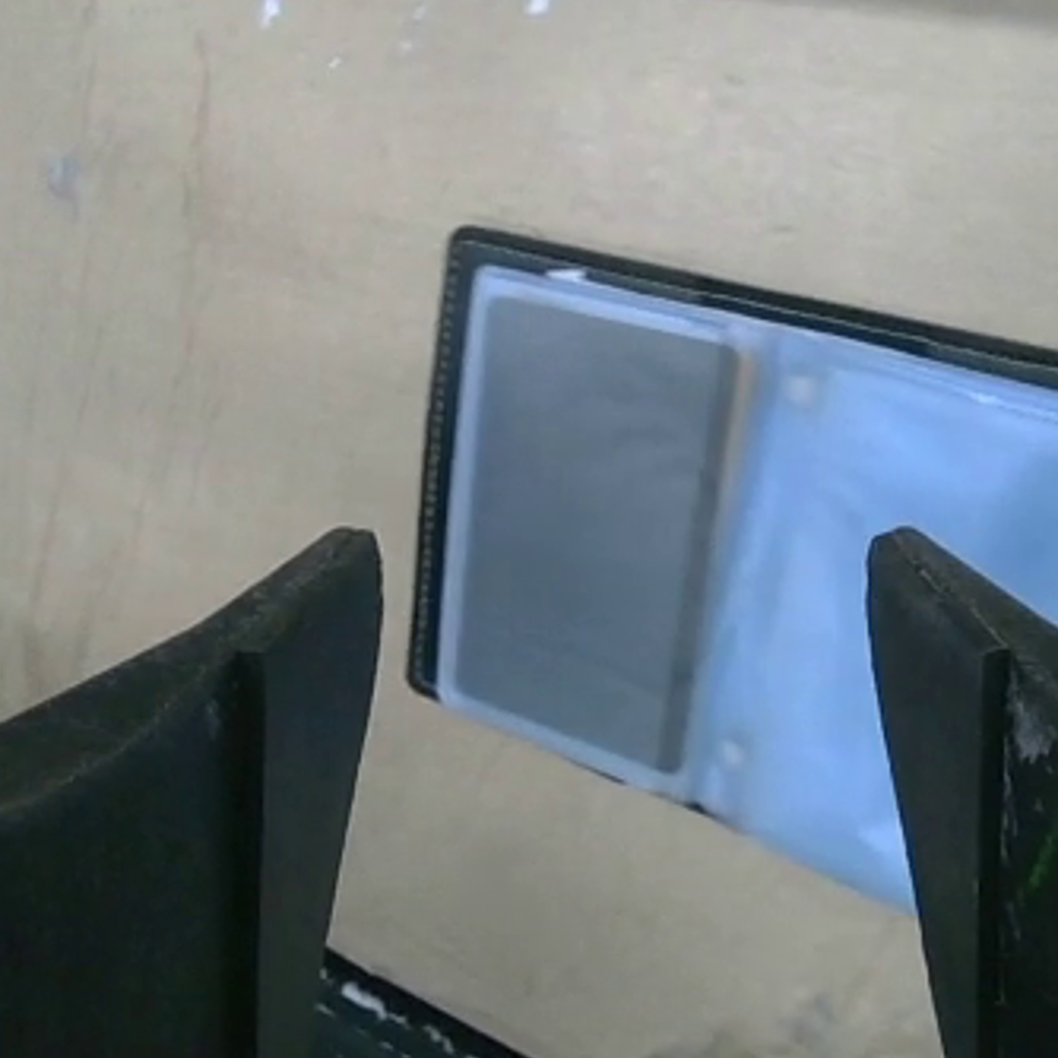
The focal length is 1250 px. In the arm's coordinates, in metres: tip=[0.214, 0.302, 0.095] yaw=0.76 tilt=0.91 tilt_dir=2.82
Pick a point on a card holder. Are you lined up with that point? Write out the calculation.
Card holder: at (669, 454)
Going straight down, the gripper lands at: (849, 473)
Offset right in the image ~ -0.035 m
Offset up in the image ~ 0.001 m
Image right, in the arm's axes = (cos(yaw), sin(yaw)) = (cos(0.76), sin(0.76)) = (0.725, 0.689)
Image up, in the arm's axes = (-sin(yaw), cos(yaw)) = (-0.689, 0.725)
Move = offset right * image right + offset up * image up = -0.035 * (0.725, 0.689) + 0.001 * (-0.689, 0.725) = (-0.026, -0.023) m
Target = tip + move = (0.214, 0.302) + (-0.026, -0.023) = (0.188, 0.279) m
Length of the move = sqrt((-0.026)**2 + (-0.023)**2) = 0.035 m
Lined up (within 0.02 m)? 0.035 >= 0.02, so no
